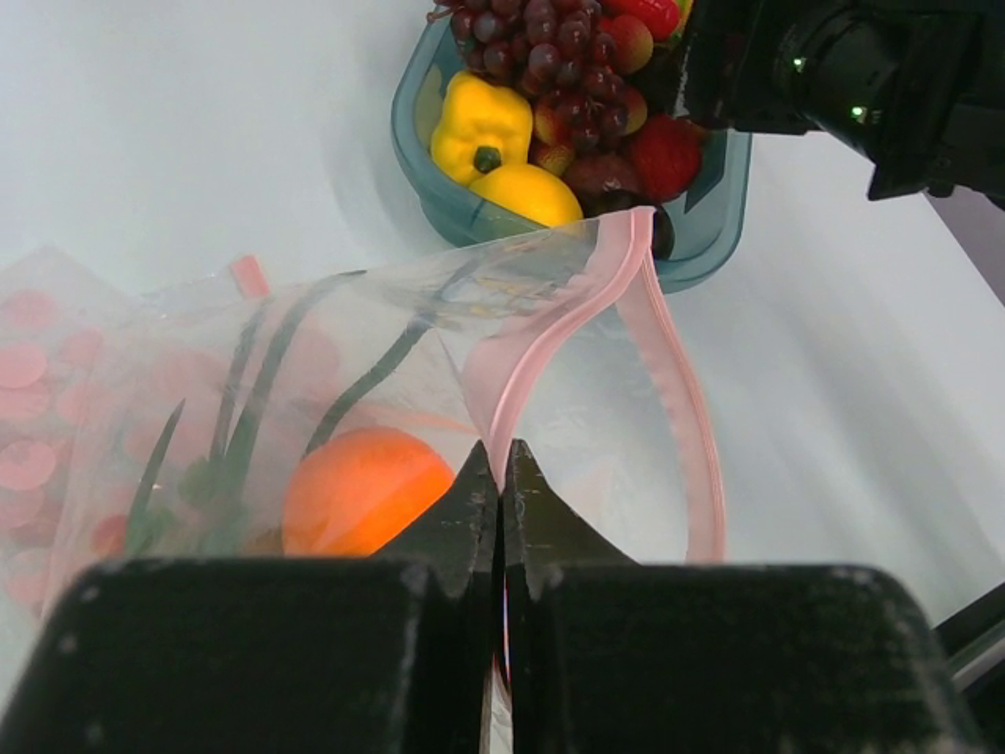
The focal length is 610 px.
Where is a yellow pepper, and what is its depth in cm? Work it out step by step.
Location: (482, 132)
Opposite edges: (440, 120), (528, 149)
Span in pixels = sqrt((528 - 440)^2 + (149 - 120)^2) = 93 px
Actual span: about 6.4 cm
Depth = focal length * actual span / span in pixels = 610 * 6.4 / 93 = 42.0 cm
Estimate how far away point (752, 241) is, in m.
0.523
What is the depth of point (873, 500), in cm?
44.7
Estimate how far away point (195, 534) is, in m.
0.324
